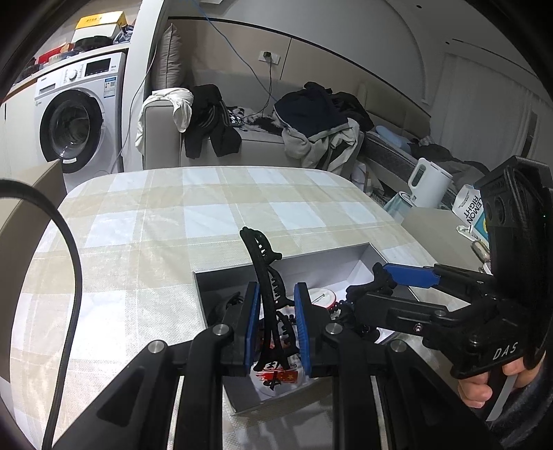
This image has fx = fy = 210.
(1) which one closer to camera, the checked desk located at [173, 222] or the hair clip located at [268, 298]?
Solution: That's the hair clip.
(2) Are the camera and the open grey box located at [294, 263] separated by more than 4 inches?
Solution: yes
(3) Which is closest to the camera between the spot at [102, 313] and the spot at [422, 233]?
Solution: It's the spot at [102, 313].
